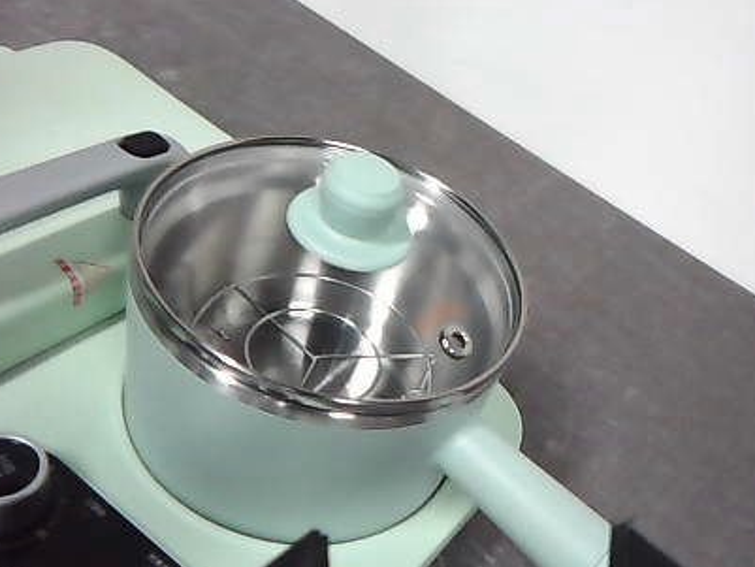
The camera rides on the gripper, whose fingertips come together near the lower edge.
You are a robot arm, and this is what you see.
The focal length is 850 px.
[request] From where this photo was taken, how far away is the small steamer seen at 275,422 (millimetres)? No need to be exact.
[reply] The depth is 295 mm.
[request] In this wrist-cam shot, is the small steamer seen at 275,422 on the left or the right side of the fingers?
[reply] The small steamer seen at 275,422? left.
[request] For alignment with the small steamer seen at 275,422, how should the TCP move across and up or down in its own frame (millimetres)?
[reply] The gripper should go 67 mm left and 57 mm down.
